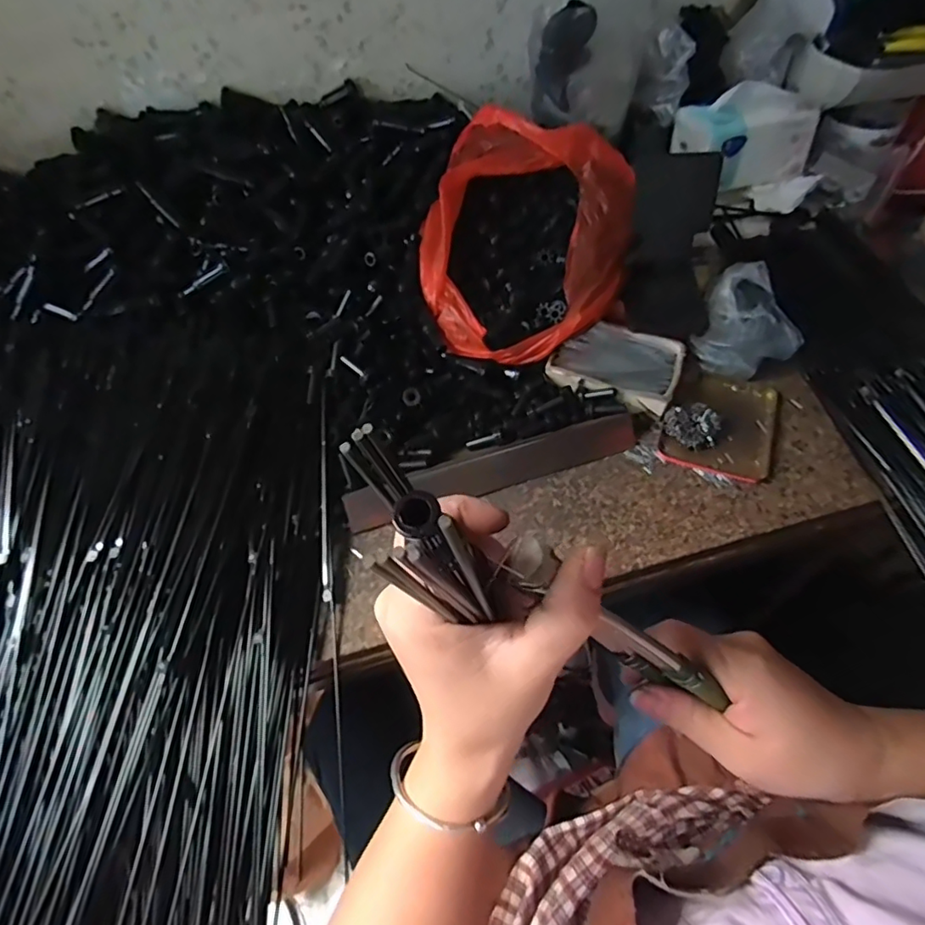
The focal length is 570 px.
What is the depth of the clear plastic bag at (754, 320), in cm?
59.8
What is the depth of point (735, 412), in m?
0.56
